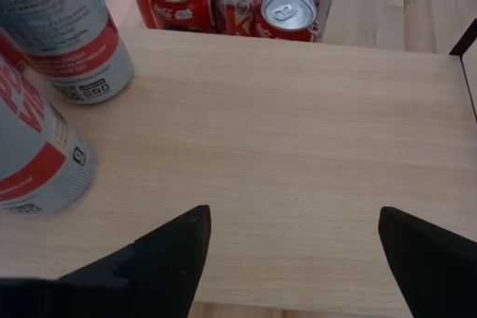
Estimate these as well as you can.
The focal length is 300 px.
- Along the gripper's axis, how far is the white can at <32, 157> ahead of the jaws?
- Around 30 millimeters forward.
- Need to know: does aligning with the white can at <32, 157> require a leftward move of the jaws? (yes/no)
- Yes.
